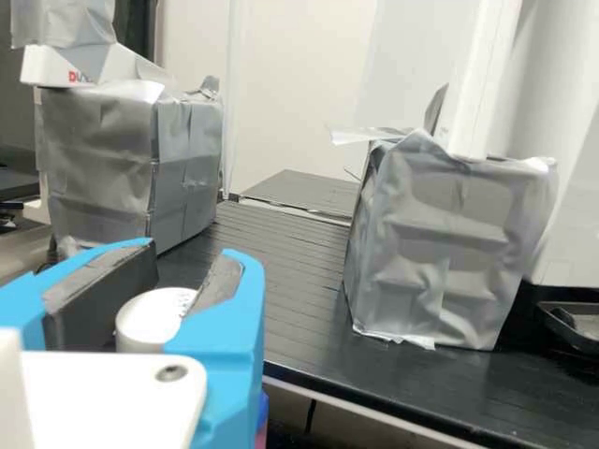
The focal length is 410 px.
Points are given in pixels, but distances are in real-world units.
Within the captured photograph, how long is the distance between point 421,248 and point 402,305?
0.04 meters

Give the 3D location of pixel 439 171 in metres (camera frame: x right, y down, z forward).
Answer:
(0.072, -0.028, 0.217)

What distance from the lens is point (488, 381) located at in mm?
220

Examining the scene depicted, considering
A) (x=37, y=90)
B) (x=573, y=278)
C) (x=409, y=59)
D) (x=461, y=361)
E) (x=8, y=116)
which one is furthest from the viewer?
(x=8, y=116)

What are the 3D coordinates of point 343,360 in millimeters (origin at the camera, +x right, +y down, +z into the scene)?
(22, 73, 219)

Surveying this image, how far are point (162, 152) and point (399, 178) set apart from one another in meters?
0.16

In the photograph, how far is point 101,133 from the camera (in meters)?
0.27

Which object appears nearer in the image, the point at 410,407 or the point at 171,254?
the point at 410,407

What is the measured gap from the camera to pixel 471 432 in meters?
0.18

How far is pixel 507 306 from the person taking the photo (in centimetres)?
23.9

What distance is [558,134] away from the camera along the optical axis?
0.24 metres

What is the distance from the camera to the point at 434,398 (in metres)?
0.20

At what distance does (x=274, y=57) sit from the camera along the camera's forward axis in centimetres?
99.0

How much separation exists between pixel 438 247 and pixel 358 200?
70 mm

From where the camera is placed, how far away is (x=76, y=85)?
0.28 metres

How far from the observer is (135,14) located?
3.389 ft

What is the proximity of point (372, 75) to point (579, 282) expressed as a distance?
306 mm

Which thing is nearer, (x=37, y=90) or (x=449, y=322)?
(x=449, y=322)

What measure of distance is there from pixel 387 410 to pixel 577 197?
6.39 inches

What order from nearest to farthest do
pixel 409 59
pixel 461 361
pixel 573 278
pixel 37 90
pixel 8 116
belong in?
pixel 461 361, pixel 573 278, pixel 37 90, pixel 409 59, pixel 8 116

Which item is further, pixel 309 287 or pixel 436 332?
pixel 309 287

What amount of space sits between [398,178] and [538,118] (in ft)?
0.36

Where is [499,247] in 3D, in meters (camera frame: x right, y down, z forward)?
(0.109, 0.013, 0.229)
